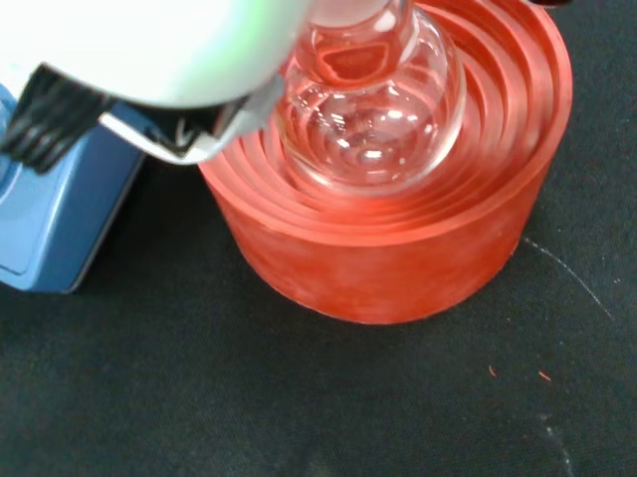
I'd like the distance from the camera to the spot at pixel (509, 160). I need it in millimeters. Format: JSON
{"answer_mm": 140}
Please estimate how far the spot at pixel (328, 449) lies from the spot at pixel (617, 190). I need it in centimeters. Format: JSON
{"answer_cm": 11.2}
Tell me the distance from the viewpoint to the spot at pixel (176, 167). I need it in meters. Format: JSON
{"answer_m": 0.200}
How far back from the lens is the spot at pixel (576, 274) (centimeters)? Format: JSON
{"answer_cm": 17.0}
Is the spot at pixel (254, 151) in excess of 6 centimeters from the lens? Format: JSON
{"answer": true}
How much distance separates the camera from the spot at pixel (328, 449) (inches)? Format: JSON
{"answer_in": 6.1}
